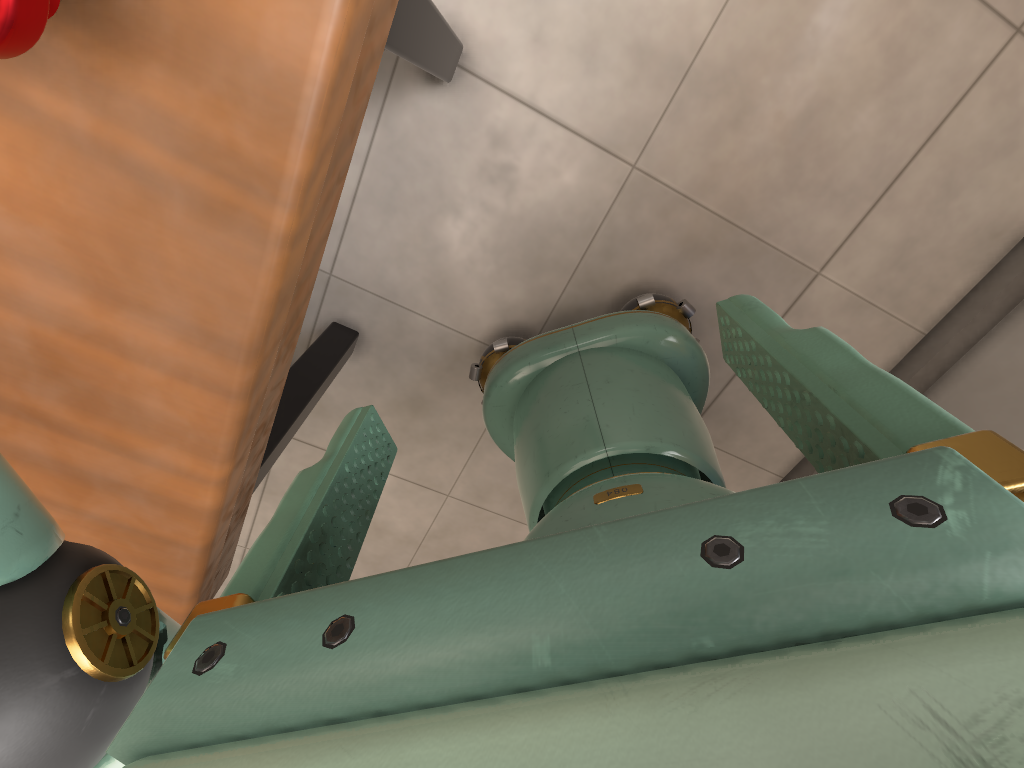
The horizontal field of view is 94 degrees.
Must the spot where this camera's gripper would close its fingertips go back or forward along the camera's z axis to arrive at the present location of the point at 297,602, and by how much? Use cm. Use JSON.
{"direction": "back", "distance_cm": 8.1}

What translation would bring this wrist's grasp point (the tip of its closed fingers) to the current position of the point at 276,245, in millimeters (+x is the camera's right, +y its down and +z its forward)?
(-155, -85, 139)

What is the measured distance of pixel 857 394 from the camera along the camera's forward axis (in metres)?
0.086

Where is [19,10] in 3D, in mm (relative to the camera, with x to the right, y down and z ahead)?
(-193, -147, 186)

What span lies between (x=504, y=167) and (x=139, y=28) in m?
0.807

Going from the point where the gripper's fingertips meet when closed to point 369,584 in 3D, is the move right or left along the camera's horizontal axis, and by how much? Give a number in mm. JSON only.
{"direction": "left", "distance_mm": 30}

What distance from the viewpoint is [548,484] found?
701 mm

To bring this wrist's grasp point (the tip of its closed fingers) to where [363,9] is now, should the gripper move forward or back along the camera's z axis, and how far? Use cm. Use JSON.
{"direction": "forward", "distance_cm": 10.0}

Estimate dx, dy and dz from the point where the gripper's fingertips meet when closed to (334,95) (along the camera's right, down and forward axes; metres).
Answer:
(-0.109, -0.160, 0.111)

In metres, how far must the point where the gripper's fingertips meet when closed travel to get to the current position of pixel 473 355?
1.044

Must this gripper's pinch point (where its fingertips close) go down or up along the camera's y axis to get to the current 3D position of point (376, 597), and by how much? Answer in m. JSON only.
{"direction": "down", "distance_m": 0.031}

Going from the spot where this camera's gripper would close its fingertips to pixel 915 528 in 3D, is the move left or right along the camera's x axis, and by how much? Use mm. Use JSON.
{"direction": "right", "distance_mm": 33}

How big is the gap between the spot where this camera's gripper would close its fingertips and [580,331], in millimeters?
787

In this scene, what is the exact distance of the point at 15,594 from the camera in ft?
0.466

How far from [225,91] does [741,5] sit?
0.972 meters

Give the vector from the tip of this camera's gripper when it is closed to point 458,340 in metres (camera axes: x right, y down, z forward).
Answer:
(-0.142, -0.107, 1.017)

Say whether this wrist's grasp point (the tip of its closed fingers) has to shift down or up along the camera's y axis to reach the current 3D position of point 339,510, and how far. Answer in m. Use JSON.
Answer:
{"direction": "down", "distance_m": 0.034}

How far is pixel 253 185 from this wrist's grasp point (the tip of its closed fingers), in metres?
0.230

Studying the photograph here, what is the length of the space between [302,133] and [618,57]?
84.4 centimetres

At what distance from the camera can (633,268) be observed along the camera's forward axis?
107.9 cm
